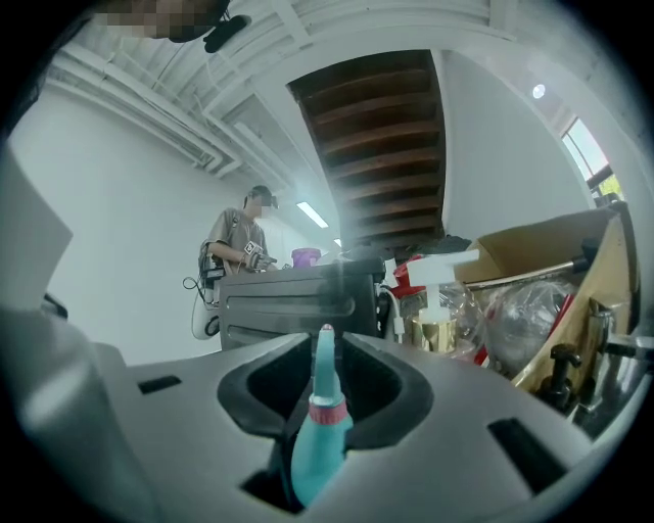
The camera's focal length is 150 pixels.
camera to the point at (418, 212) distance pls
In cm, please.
166.5 cm, roughly.
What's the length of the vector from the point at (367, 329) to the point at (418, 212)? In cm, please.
Best guess: 186.1 cm.
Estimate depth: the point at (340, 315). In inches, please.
It's 12.0 in away.
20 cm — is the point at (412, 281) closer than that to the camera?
yes
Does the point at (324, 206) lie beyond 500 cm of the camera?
no
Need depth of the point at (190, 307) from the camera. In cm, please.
Depth: 120.6 cm.
